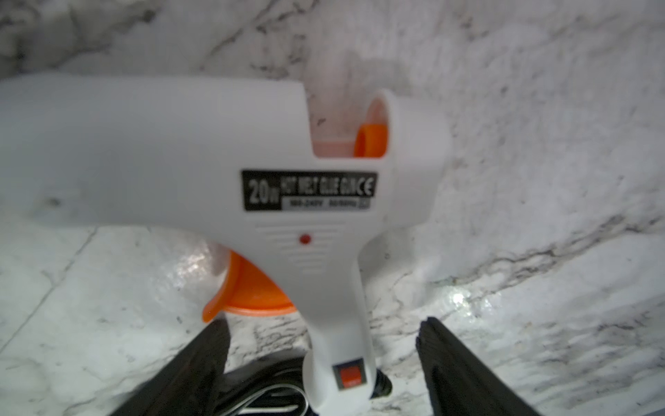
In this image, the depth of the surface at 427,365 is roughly 9.4 centimeters.
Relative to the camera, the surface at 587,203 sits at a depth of 8.7 centimeters.
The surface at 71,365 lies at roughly 9.0 centimeters from the camera.
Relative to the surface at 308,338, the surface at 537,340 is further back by 2.2 centimeters.
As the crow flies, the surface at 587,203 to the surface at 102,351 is 19.1 centimeters.
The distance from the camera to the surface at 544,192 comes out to 8.2 centimeters.
